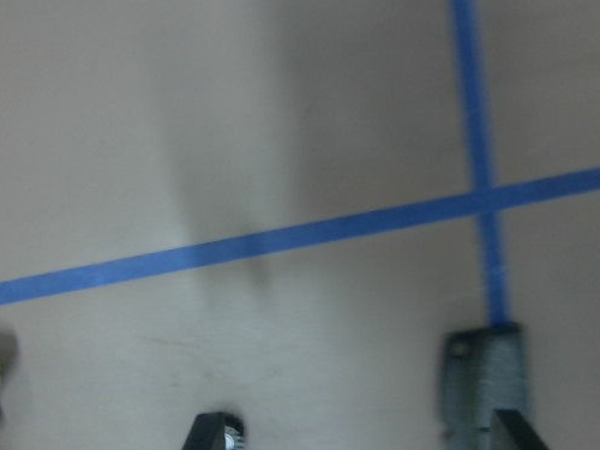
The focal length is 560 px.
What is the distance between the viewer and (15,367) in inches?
9.75

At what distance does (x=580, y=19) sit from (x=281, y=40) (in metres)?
0.125

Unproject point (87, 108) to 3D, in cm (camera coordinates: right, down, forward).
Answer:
(-8.9, -4.8, 23.4)

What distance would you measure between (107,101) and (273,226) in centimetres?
8.6

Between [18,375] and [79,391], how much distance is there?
0.028 m

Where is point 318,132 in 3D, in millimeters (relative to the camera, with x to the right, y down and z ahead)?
(8, -39, 237)

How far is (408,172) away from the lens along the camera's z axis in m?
0.239

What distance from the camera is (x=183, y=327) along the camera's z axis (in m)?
0.247

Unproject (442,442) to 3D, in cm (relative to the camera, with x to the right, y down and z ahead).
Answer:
(6.6, 10.1, 25.5)

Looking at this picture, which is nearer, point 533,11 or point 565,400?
point 533,11

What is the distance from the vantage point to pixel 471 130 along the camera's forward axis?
0.778 ft

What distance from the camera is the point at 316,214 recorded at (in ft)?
0.791

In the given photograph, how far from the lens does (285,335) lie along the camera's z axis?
0.813ft

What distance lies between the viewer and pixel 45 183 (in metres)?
0.238

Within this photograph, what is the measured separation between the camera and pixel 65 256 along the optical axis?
242 millimetres

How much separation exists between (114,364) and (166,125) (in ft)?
0.353

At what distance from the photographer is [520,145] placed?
238 millimetres

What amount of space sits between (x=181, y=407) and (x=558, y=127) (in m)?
0.207

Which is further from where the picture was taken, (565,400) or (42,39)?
(565,400)

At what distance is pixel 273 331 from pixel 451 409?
3.45 inches
